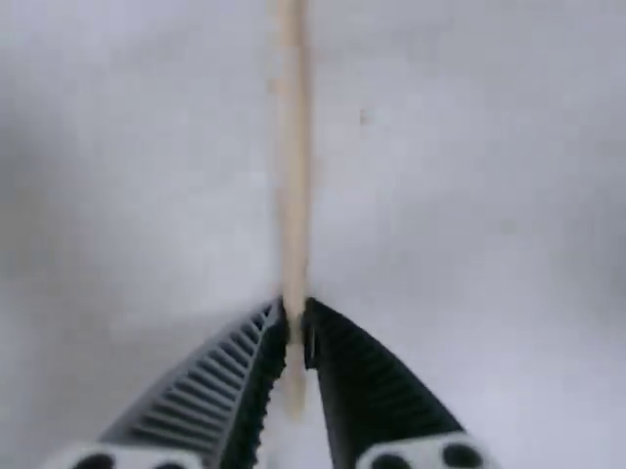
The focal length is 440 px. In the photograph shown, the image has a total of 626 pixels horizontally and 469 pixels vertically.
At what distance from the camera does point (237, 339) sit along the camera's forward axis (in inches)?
4.28

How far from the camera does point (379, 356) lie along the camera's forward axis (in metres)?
0.104

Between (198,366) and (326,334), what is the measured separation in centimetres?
3.3

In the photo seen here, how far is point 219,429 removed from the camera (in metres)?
0.083

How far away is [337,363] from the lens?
0.103 m

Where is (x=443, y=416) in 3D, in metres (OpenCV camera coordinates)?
(0.025, 0.035, 0.086)

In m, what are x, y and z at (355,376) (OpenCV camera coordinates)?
(0.009, 0.032, 0.098)

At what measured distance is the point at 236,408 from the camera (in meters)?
0.089

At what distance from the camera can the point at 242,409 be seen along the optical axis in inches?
3.48

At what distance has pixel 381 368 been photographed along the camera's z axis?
0.327 ft

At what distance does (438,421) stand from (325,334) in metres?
0.037

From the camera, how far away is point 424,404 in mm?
89

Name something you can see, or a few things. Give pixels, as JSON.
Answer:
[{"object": "chopstick", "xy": [290, 186]}]

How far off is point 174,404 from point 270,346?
0.095ft
